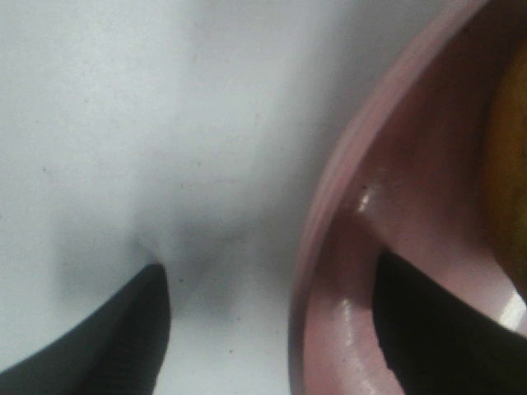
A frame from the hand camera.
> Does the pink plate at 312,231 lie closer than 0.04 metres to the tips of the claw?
yes
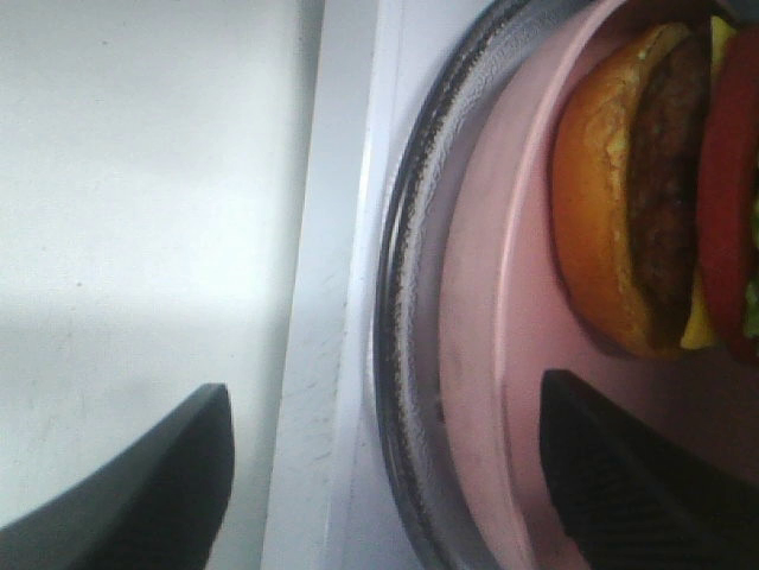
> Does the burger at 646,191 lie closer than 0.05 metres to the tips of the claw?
no
